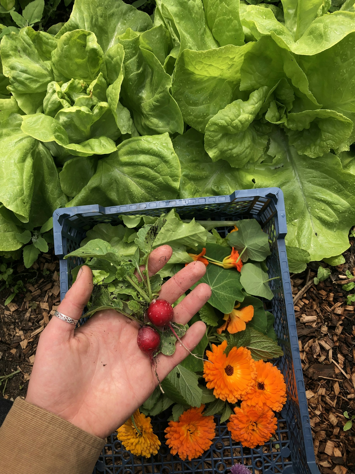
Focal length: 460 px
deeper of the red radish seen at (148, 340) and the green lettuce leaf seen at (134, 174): the green lettuce leaf
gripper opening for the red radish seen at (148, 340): 2 cm
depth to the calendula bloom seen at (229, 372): 49 cm
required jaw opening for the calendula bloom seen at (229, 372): 6 cm
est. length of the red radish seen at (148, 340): 4 cm
